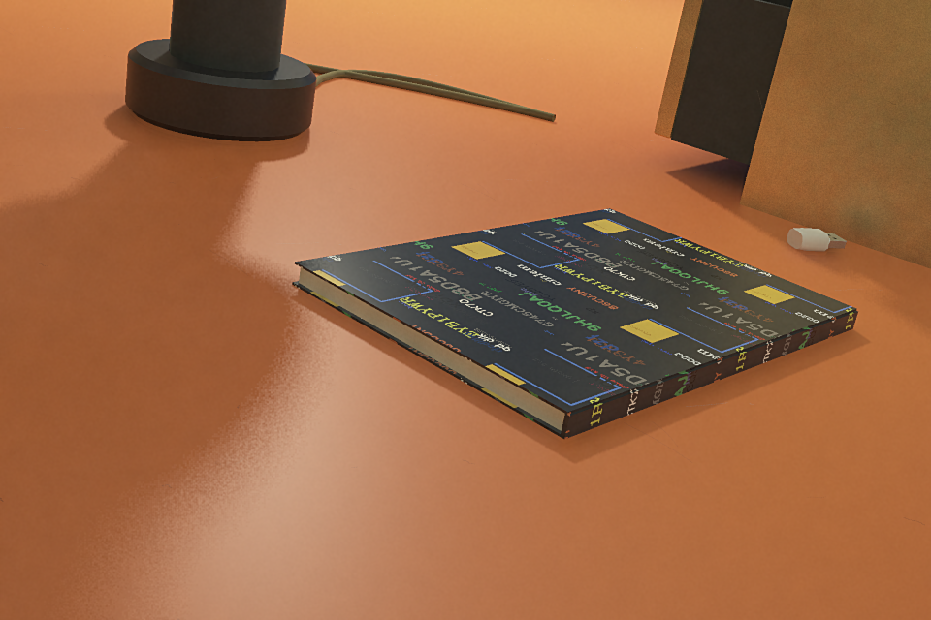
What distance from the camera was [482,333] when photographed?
17.37 inches

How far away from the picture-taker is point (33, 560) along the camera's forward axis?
0.289 meters

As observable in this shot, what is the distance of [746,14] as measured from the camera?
72.5 centimetres

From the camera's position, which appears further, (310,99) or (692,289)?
(310,99)

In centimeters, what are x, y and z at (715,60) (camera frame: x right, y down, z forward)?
(15.5, -15.5, 74.3)

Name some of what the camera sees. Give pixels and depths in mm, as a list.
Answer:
- book (575, 313): 477 mm

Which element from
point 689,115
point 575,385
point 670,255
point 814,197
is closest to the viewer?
point 575,385

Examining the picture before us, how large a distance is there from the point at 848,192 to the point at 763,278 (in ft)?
0.496

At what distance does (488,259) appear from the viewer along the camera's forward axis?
1.706 ft

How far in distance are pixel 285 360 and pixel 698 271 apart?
0.222 metres

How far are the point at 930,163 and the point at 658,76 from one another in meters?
0.488

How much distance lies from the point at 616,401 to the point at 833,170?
333mm

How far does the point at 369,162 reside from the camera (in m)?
0.669

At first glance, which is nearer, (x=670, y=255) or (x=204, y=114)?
(x=670, y=255)

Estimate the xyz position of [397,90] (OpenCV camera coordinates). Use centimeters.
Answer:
(-4.9, -15.8, 85.9)

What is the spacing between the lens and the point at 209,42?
2.161ft

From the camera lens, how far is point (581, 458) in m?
0.384

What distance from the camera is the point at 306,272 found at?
1.564ft
